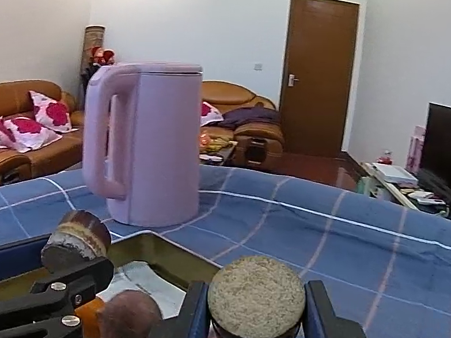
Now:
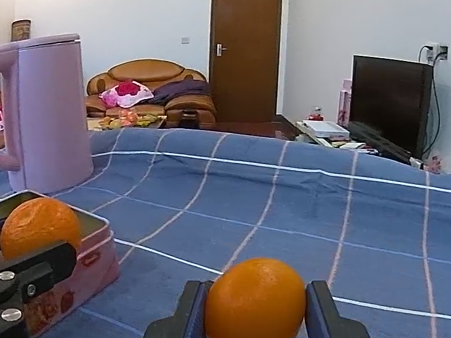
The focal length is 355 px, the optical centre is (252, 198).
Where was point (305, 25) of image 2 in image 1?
[379, 64]
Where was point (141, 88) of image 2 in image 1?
[211, 110]
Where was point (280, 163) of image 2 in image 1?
[401, 231]
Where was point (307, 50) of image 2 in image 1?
[379, 91]
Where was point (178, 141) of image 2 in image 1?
[296, 193]
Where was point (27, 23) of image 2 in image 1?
[101, 29]
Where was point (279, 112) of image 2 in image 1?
[344, 149]
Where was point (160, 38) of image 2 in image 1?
[233, 62]
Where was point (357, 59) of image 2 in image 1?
[432, 107]
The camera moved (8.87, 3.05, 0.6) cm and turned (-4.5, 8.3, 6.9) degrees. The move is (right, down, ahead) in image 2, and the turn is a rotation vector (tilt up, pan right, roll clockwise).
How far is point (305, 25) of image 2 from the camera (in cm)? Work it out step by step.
Same point in image 1: (379, 64)
Lens distortion: too large to triangulate
Estimated depth ≈ 339.4 cm
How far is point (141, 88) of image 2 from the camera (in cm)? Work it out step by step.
Same point in image 1: (211, 110)
Lens distortion: too large to triangulate
Estimated depth ≈ 335.5 cm
